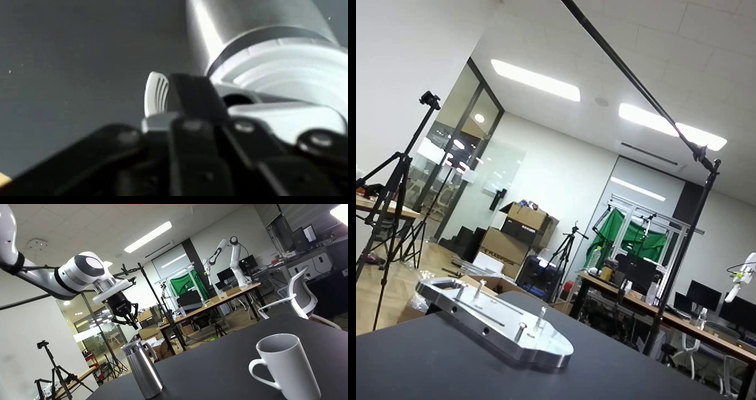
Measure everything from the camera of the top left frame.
**Depth estimate for the surface at (128, 48), please. I need it in centimeters. Answer in a sentence.**
In this image, the depth of the surface at (128, 48) is roughly 47.3 centimeters.

**How far does the surface at (67, 99) sit from the surface at (144, 84) in centimeters? Answer in a sentence.**
The surface at (67, 99) lies at a distance from the surface at (144, 84) of about 8.7 centimeters.

**How far back from the lens is the surface at (144, 84) in centimeters? Answer in a sentence.**
The surface at (144, 84) lies at roughly 49.3 centimeters from the camera.

**Say which is nearer to the lens: the surface at (45, 37) or the surface at (232, 41). Answer in a sentence.**
Looking at the surface at (45, 37) and the surface at (232, 41), the camera sits closer to the surface at (232, 41).

